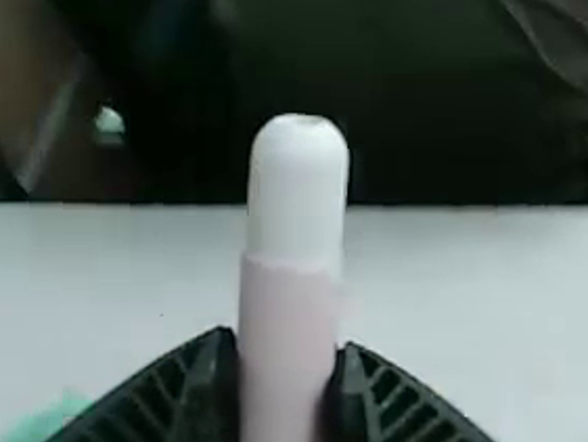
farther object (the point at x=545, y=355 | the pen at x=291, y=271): The point at x=545, y=355
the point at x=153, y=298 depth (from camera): 0.579 meters
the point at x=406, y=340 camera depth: 0.532 meters
